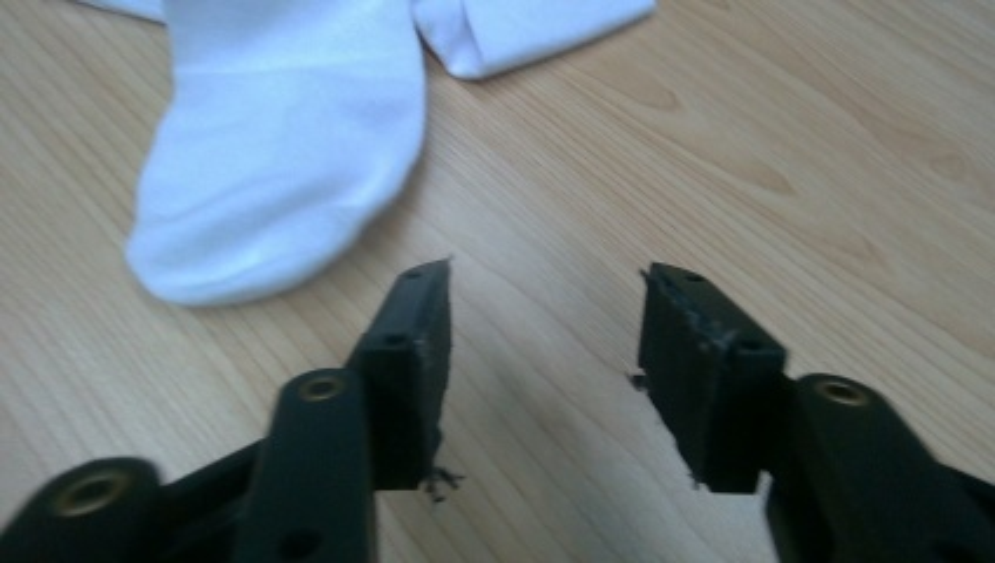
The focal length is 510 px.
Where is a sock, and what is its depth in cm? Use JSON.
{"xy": [287, 144], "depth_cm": 15.7}
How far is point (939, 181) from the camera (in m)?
0.189
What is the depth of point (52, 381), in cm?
12.8
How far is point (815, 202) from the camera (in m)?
0.178
